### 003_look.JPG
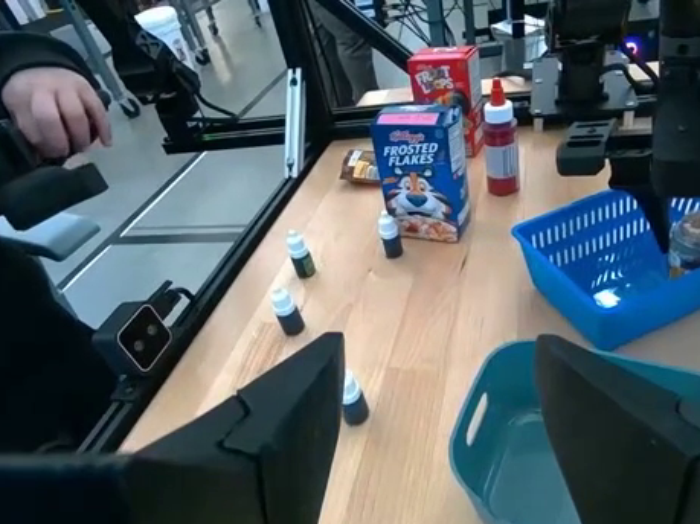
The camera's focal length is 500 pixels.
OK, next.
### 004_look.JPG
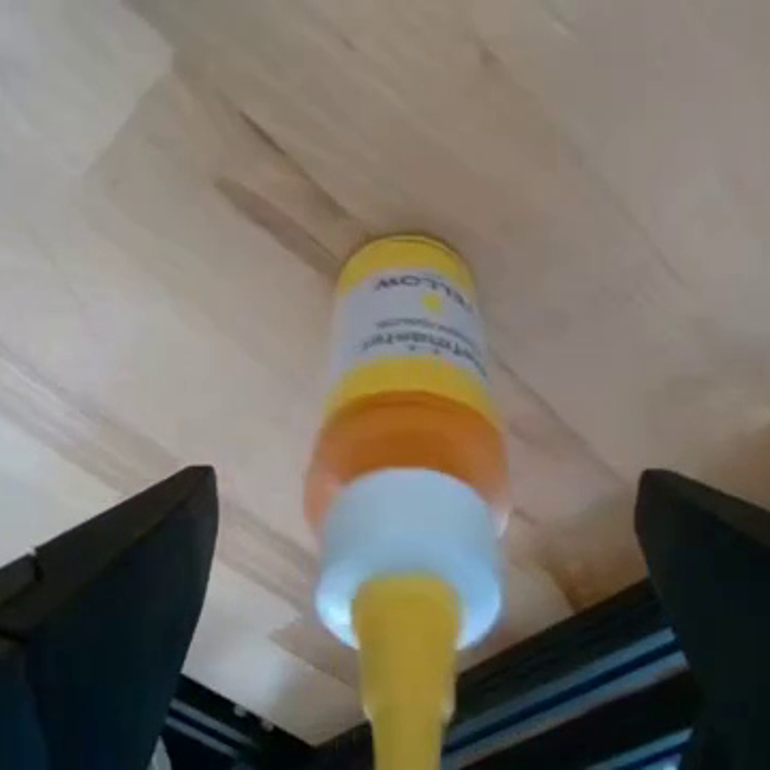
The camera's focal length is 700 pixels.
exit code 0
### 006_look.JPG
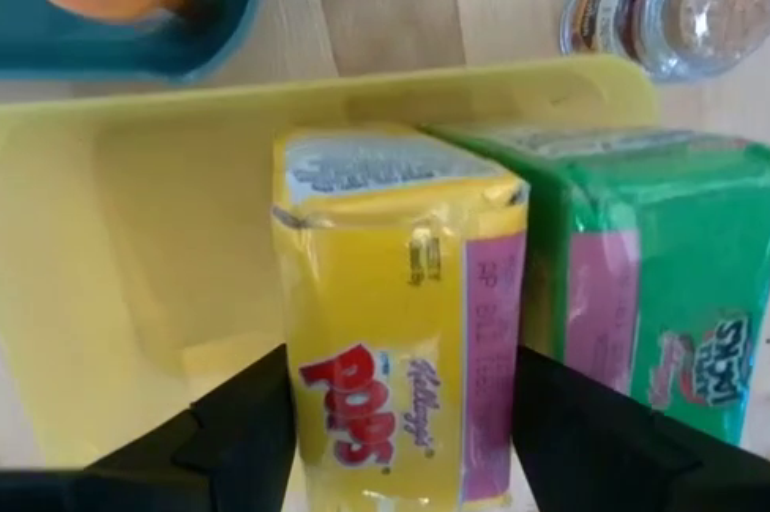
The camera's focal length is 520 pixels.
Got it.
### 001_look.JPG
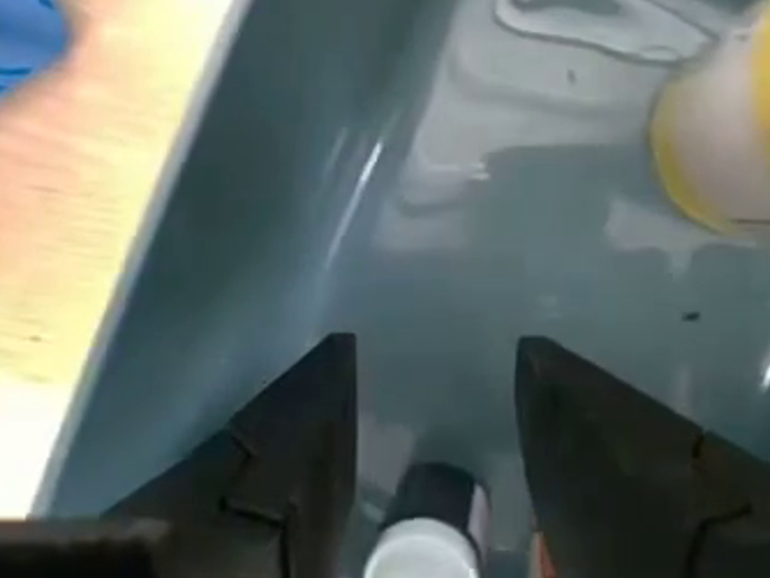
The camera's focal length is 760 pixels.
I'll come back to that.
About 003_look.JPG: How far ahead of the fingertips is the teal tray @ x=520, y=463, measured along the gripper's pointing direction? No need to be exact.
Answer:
0.14 m.
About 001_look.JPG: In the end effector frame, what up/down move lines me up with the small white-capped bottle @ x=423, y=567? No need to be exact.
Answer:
Down 0.03 m.
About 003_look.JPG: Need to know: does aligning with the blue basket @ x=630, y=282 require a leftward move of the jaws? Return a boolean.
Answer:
False
